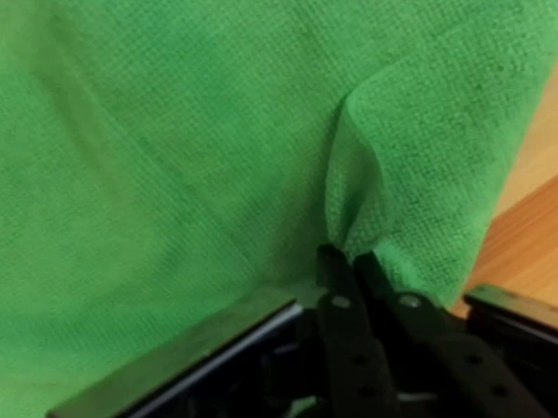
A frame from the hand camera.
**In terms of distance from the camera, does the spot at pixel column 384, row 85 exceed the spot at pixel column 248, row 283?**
No.

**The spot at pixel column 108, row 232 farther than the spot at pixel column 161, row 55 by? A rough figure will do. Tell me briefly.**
Approximately 25 mm.

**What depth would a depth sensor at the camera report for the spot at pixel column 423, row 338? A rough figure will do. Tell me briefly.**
Around 107 mm.

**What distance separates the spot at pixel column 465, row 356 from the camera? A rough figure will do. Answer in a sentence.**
That's 99 mm.

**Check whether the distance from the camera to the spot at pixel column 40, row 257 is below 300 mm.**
Yes.

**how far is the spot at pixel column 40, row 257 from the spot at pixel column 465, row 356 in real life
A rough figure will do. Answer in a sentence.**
The distance is about 151 mm.

